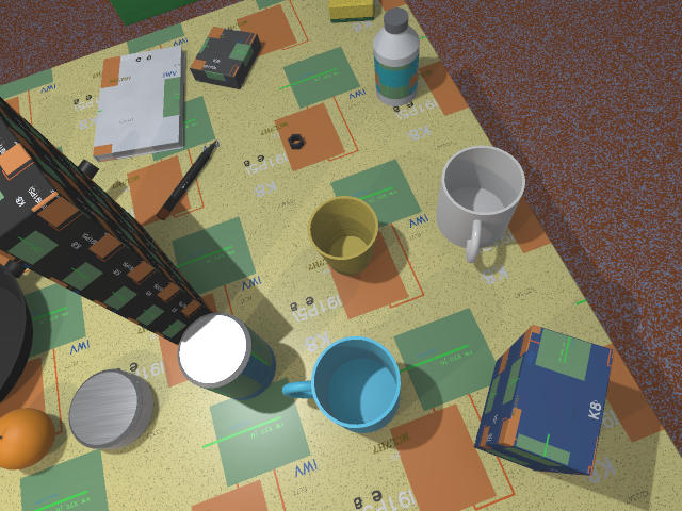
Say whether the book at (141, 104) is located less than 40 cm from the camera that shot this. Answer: No
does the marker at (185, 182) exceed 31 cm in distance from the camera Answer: Yes
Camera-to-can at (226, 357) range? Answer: 46 cm from the camera.
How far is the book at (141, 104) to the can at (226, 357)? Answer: approx 46 cm
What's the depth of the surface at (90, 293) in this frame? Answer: Close to 40 cm.
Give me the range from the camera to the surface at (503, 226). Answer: Roughly 55 cm.
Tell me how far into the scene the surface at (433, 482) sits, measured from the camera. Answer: It's about 49 cm away.
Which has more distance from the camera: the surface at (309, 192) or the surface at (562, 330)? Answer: That's the surface at (309, 192).
